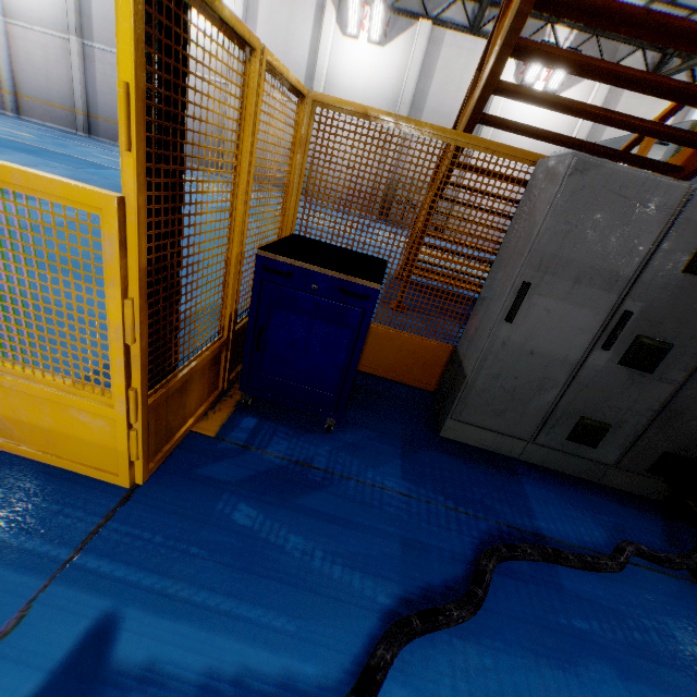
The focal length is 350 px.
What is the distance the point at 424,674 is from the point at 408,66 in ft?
64.4

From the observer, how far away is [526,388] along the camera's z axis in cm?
267

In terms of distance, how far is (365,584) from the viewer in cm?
175

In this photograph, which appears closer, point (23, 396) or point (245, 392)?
point (23, 396)

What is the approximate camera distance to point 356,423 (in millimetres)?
2873

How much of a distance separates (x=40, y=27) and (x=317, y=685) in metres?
27.2

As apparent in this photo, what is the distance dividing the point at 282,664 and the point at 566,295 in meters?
2.56

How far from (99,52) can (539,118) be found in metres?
21.1

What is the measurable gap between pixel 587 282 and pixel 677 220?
1.82 ft

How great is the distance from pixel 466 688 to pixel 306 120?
3.62m

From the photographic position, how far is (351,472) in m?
2.39

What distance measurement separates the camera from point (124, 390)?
5.25ft

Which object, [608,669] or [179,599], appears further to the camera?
[608,669]

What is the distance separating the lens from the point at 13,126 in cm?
1445

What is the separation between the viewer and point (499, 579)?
196 centimetres

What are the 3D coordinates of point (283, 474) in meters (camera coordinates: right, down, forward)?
(-0.41, 0.81, 2.23)

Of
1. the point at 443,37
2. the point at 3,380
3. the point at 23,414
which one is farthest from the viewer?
the point at 443,37

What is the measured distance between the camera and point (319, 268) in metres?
2.14

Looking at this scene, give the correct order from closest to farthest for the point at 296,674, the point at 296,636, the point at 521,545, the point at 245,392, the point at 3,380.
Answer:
the point at 296,674, the point at 296,636, the point at 3,380, the point at 521,545, the point at 245,392

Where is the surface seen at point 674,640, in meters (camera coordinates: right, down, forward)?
(1.77, 1.59, 1.90)

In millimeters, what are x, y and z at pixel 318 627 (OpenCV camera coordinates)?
(-132, 1234, 1540)

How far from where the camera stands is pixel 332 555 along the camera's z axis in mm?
1841
